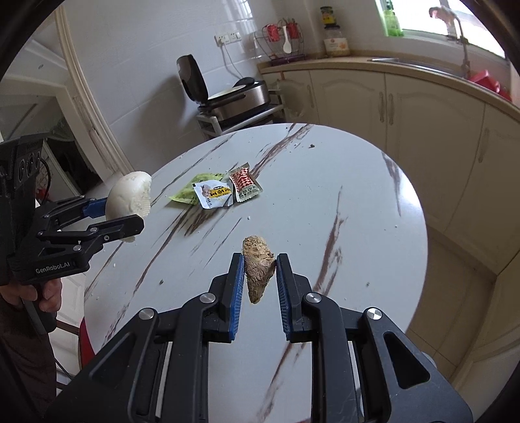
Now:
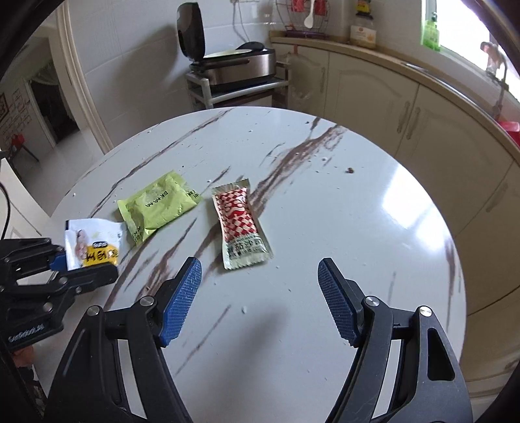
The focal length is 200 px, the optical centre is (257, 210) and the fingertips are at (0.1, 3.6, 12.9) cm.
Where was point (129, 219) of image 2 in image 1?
[182, 199]
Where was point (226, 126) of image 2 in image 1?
[234, 142]
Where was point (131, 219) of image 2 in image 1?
[183, 198]
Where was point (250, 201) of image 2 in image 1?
[250, 173]
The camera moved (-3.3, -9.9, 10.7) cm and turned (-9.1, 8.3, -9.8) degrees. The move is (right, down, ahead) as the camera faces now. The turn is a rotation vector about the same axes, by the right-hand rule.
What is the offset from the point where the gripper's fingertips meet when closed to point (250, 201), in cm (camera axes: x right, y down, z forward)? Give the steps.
Same point in image 1: (250, 173)
Lens distortion: small
Without the rotation = (250, 173) rotated by (9.1, -8.3, 9.8) degrees = (229, 135)
Shift in y = 135 - 201 = -66 px
Pixels from centre = 135 - 210 = -75 px
Depth = (focal length · move down - pixels from centre · move ahead) / shift = (200 · (-9.9) - (-75) · 10.7) / (-66) = (-1980 - (-802.5)) / (-66) = -1177.5 / (-66) = 17.8 cm
Right of the camera = (x - centre x) · depth / focal length = (250 - 257) · 17.8 / 200 = -0.6 cm
Down from the camera = (y - centre y) · depth / focal length = (201 - 210) · 17.8 / 200 = -0.8 cm
From the fingertips = (right, down, depth) - fingertips = (-0.6, -0.8, 17.8) - (0.1, 3.6, 12.9) = (-0.7, -4.4, 4.9) cm
Would closing now pinch that exact spot? no
